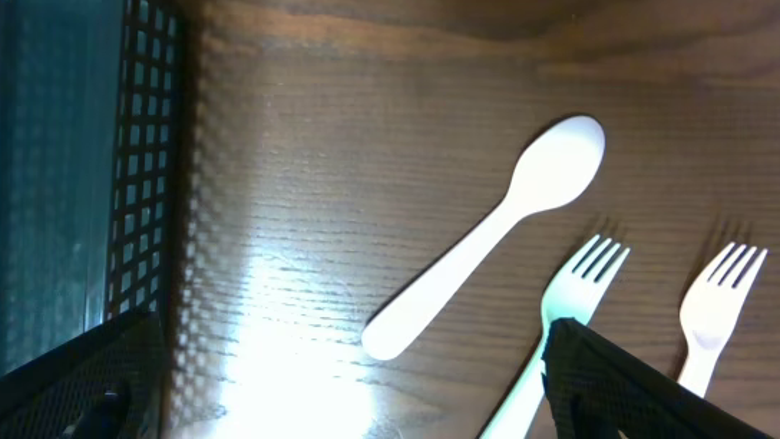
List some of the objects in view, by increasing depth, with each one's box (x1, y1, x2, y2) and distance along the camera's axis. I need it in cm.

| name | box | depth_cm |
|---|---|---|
| white plastic spoon | [361, 116, 605, 360] | 22.4 |
| white plastic fork | [678, 242, 767, 397] | 22.6 |
| white plastic fork | [480, 235, 631, 439] | 23.0 |

